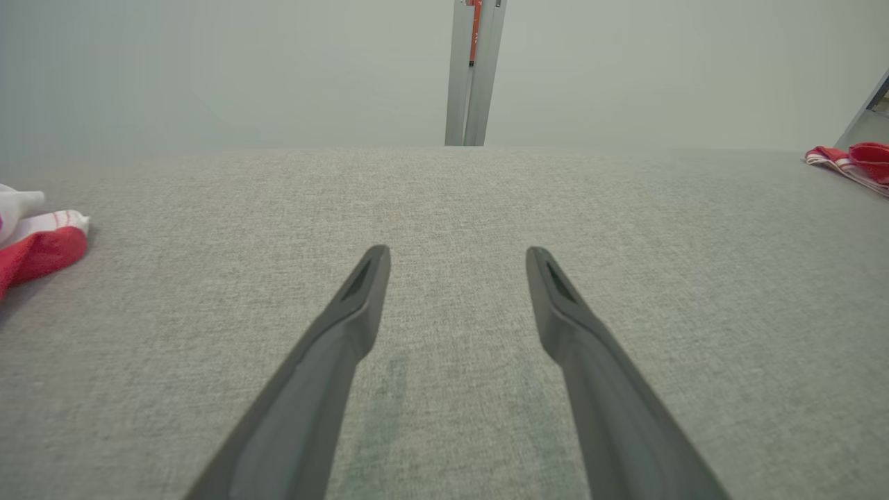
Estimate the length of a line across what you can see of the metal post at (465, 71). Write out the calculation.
Real size: about 7.6 cm
Opposite edges: (449, 70), (494, 74)
Size in pixels = sqrt((494 - 449)^2 + (74 - 70)^2) = 45 px
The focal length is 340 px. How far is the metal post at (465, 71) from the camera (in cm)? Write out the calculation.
Depth = focal length * real size / size in pixels = 340 * 7.6 / 45 = 57.4 cm
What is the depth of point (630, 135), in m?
0.68
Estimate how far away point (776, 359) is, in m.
0.14
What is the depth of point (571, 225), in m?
0.21
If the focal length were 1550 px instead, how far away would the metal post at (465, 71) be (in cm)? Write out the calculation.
Depth = focal length * real size / size in pixels = 1550 * 7.6 / 45 = 261.8 cm
